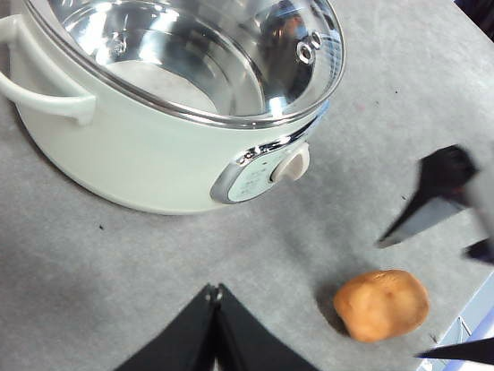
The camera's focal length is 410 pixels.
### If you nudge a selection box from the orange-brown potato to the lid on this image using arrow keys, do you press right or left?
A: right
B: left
B

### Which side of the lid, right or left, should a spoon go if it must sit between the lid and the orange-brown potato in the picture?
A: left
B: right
B

